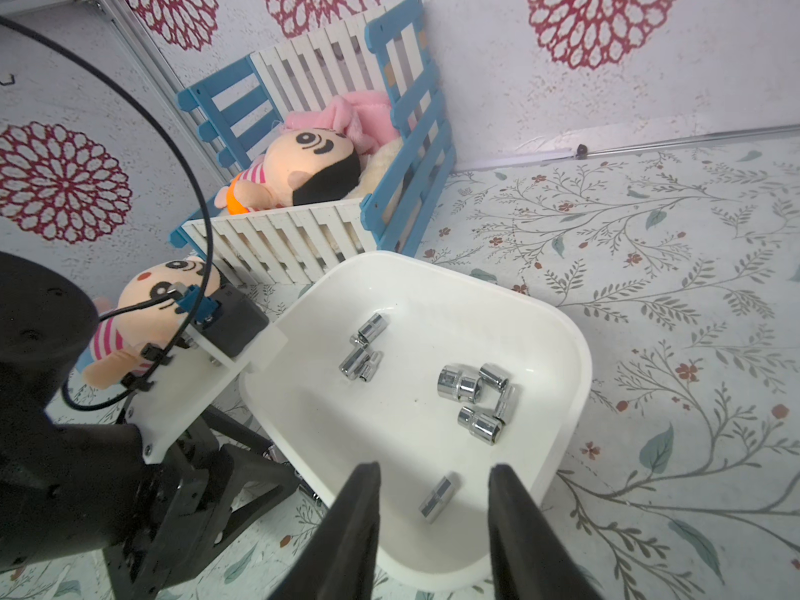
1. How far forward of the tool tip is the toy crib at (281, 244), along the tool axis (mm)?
323
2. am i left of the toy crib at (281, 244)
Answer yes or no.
no
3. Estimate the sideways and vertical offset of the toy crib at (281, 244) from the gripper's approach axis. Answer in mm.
184 to the left / 43 down
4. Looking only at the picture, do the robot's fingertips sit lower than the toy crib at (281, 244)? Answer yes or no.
yes
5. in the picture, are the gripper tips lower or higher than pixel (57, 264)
lower
